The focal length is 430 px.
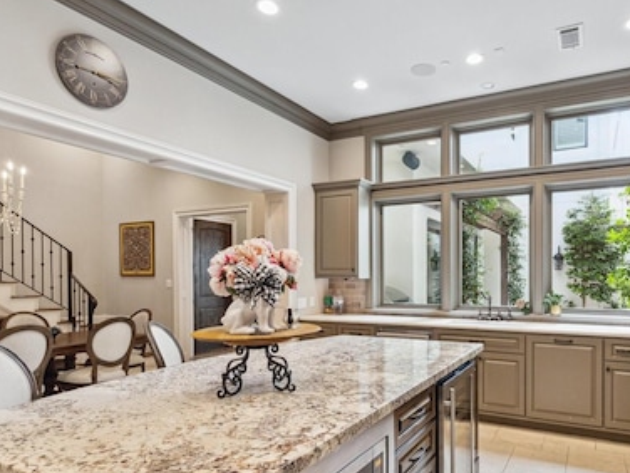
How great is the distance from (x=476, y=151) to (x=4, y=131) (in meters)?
7.23

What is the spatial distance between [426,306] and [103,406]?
12.3 ft

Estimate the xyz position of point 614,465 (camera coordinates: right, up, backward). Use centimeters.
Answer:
(215, -165, -260)

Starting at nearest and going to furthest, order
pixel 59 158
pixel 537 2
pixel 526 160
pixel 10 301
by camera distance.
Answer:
pixel 537 2 → pixel 526 160 → pixel 10 301 → pixel 59 158

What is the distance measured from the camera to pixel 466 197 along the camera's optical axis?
15.0 feet

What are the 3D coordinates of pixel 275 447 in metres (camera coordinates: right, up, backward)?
(-0.09, -0.57, -1.14)

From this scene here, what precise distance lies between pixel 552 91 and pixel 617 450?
3.23 metres

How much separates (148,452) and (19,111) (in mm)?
2372

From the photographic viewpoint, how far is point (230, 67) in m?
4.11

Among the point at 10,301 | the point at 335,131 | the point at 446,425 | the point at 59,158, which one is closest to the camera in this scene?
the point at 446,425

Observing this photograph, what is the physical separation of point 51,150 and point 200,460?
831 cm

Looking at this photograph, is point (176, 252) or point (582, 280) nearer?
point (582, 280)

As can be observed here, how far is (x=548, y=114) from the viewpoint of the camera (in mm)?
4031

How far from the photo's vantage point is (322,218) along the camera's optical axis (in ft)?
16.8

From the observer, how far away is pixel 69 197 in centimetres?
824

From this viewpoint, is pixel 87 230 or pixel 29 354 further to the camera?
pixel 87 230

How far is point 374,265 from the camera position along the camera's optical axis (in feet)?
16.7

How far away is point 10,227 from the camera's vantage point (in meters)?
7.56

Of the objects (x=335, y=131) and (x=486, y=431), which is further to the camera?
(x=335, y=131)

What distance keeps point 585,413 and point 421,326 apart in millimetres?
1578

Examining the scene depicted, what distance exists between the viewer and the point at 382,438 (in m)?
1.53

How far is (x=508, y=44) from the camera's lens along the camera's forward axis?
332cm

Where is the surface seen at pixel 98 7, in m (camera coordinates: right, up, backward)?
(-1.33, 1.44, -3.25)
